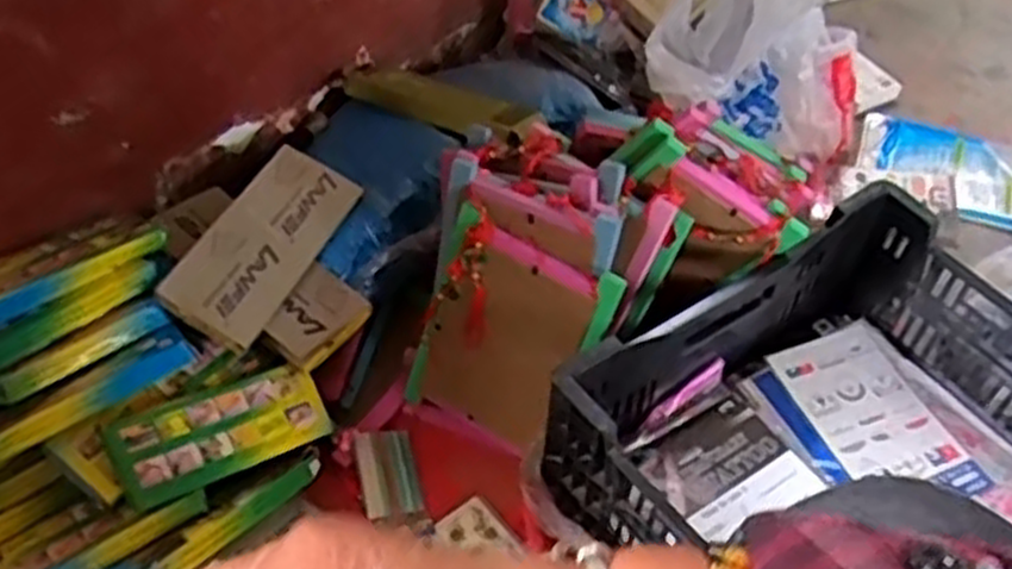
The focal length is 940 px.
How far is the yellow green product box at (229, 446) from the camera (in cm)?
78.6
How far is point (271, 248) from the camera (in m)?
0.84
